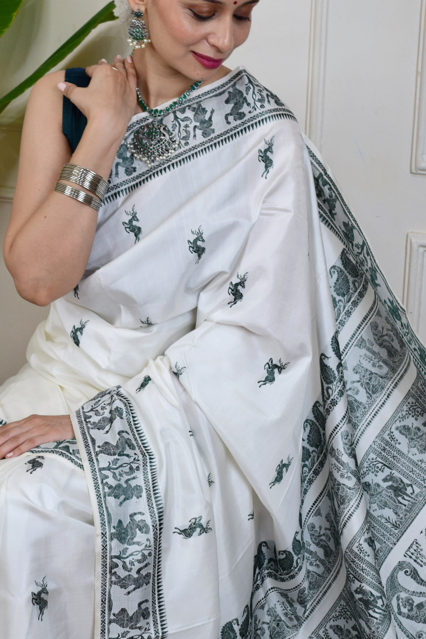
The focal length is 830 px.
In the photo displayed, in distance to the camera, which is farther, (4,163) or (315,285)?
(4,163)

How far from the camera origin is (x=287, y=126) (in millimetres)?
1610

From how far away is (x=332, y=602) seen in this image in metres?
1.69

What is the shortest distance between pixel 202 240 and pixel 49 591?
26.9 inches

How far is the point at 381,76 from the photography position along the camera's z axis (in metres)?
1.94

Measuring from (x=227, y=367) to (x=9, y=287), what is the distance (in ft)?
3.77

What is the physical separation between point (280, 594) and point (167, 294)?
66 centimetres

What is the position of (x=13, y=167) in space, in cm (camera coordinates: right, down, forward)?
(-57, -43, 232)

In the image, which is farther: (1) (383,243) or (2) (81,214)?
(1) (383,243)

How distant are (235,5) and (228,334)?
1.95 feet

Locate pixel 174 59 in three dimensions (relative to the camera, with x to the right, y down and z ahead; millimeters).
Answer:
(-74, -495, 1572)

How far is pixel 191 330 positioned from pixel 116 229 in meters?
0.25

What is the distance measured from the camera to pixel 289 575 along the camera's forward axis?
5.43ft

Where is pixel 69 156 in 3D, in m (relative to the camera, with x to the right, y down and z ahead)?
(-0.28, -0.32, 1.63)

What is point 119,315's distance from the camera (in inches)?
64.7

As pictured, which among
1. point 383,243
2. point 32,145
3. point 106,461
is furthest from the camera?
point 383,243

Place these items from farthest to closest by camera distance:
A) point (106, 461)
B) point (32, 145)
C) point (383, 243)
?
point (383, 243)
point (32, 145)
point (106, 461)

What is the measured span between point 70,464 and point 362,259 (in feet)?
2.35

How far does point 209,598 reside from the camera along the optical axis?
143cm

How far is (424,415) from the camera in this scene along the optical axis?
5.57 ft

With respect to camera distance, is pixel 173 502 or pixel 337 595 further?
pixel 337 595

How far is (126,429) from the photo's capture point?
1412mm

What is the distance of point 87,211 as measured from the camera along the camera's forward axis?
1500mm
